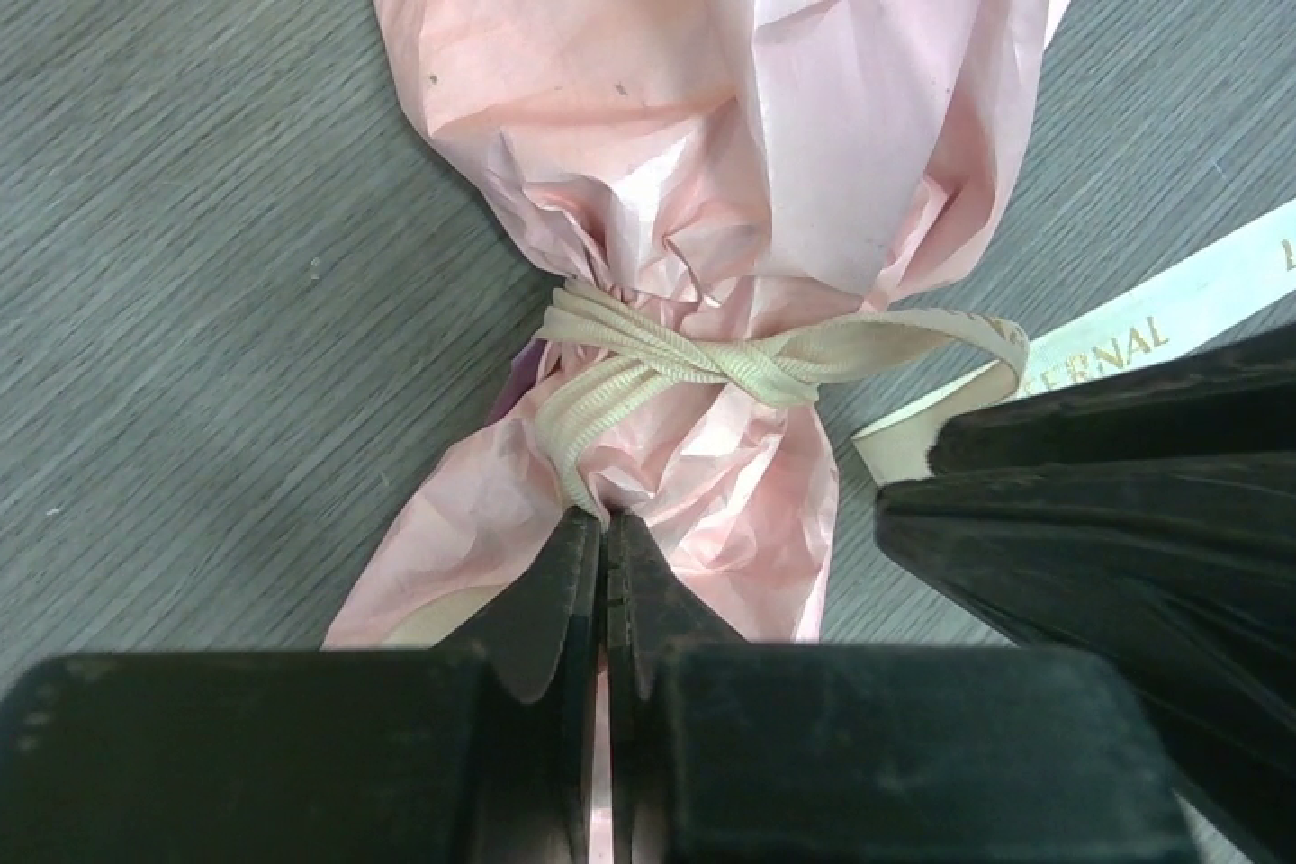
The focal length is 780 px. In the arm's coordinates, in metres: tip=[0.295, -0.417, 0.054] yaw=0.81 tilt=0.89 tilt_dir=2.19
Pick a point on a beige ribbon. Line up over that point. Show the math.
Beige ribbon: pixel (661, 369)
Where the gripper would land: (566, 511)
Gap right in the picture ≈ 0.008 m
Gap up in the picture ≈ 0.030 m
Picture right, in the arm's axes = (cos(yaw), sin(yaw)) = (cos(0.81), sin(0.81)) = (0.689, 0.724)
Picture up, in the arm's axes = (-sin(yaw), cos(yaw)) = (-0.724, 0.689)
Move = gap right × picture right + gap up × picture up = 0.008 × (0.689, 0.724) + 0.030 × (-0.724, 0.689) = (-0.016, 0.026) m
New position = tip + move = (0.295, -0.417) + (-0.016, 0.026) = (0.279, -0.391) m
Length of the move = √((-0.016)² + 0.026²) = 0.031 m
Lined up before moving (within 0.02 m)? 0.031 ≥ 0.02, so no
